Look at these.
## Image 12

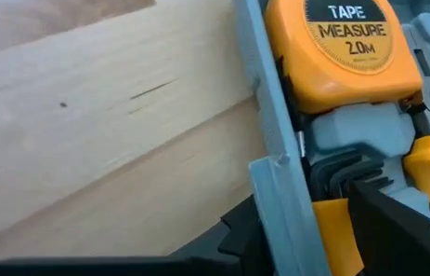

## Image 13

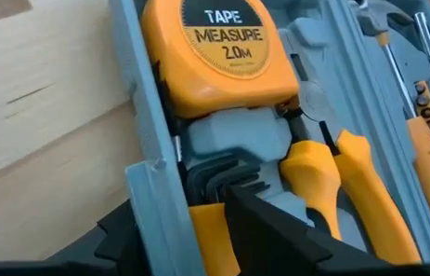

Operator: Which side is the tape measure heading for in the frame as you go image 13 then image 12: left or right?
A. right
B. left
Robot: A
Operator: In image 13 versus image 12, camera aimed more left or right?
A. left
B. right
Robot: B
